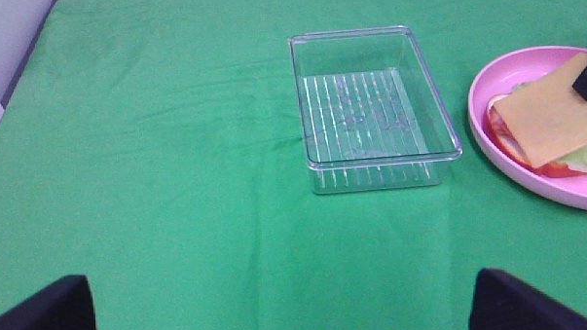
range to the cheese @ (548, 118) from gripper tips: 42 centimetres
